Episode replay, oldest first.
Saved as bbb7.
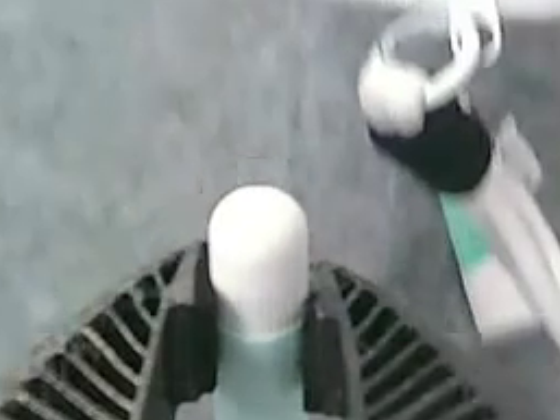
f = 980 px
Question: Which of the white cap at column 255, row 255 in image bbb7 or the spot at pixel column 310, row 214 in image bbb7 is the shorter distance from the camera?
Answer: Pretty sure it's the white cap at column 255, row 255 in image bbb7.

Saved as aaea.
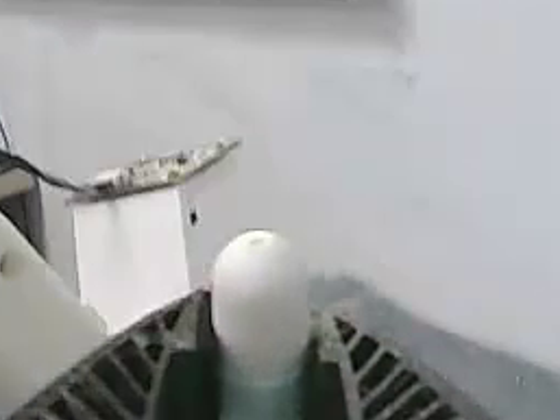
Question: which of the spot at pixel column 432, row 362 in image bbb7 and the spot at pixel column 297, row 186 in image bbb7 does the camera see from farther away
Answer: the spot at pixel column 297, row 186 in image bbb7

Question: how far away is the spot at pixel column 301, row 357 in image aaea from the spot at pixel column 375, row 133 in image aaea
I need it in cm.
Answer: approx 62.2 cm

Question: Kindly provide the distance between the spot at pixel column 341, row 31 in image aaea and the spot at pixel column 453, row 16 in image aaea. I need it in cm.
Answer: Approximately 12.1 cm.

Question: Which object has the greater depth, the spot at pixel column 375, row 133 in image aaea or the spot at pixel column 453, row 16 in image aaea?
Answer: I'd go with the spot at pixel column 375, row 133 in image aaea.

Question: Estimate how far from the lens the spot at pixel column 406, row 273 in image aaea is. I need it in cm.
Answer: Around 75.2 cm.

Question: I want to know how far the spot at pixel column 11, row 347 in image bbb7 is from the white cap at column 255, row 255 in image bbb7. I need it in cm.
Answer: ~24.5 cm

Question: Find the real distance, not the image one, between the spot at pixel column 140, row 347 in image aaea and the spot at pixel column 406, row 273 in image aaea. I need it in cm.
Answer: 64.6 cm

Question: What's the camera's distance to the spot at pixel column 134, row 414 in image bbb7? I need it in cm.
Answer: Somewhere near 10.4 cm.

